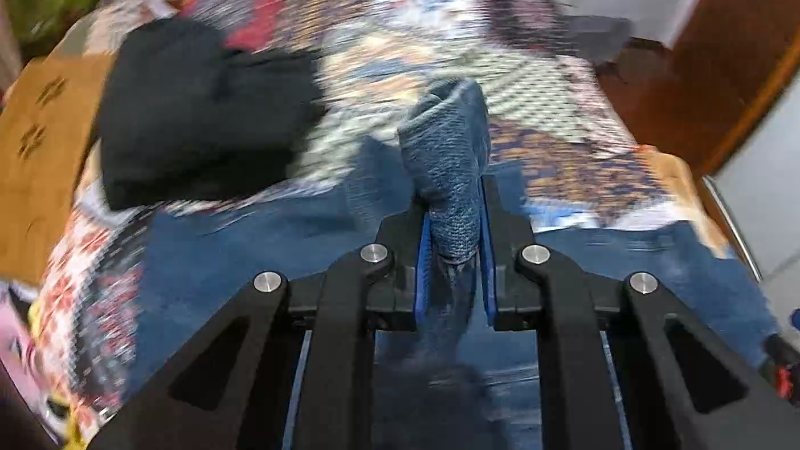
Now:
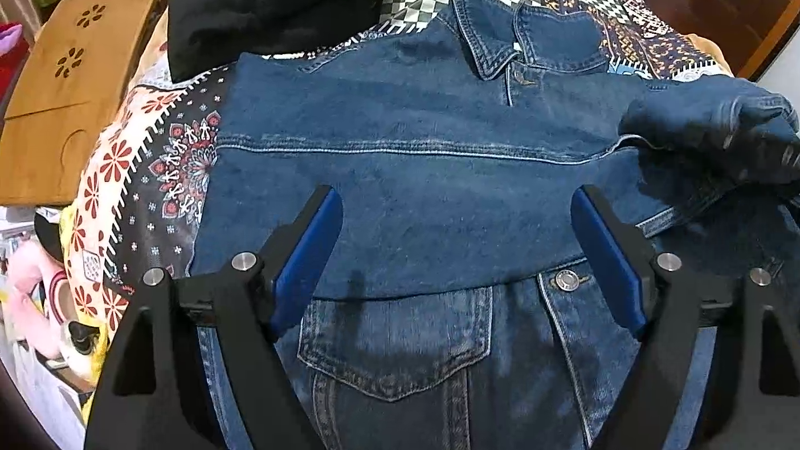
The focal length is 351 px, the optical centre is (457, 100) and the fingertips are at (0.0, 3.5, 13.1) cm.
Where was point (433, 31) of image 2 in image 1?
[328, 200]
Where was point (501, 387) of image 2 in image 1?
out of view
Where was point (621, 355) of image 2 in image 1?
out of view
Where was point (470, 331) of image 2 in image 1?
out of view
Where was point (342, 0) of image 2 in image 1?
[243, 156]
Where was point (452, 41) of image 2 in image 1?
[347, 217]
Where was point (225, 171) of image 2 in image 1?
[147, 330]
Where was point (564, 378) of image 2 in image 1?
out of view
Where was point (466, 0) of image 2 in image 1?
[362, 169]
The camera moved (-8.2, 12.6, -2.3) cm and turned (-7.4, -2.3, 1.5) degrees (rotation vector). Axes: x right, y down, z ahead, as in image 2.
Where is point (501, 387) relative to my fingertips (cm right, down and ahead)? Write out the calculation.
Match in image 1: out of view, so can't triangulate
Estimated depth ~ 13.0 cm
Right of the camera ~ 2.1 cm
Down from the camera ~ 14.3 cm
Offset = (right, down, depth) - fingertips = (2.1, 14.3, 13.0) - (0.0, 3.5, 13.1) = (2.1, 10.8, -0.1) cm
If I closed now, would that point be between the fingertips? no
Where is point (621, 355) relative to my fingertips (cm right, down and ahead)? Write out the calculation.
Match in image 1: out of view, so can't triangulate
Estimated depth ~ 13.2 cm
Right of the camera ~ 8.5 cm
Down from the camera ~ 13.3 cm
Offset = (right, down, depth) - fingertips = (8.5, 13.3, 13.2) - (0.0, 3.5, 13.1) = (8.5, 9.8, 0.1) cm
If I closed now, would that point be between the fingertips? no
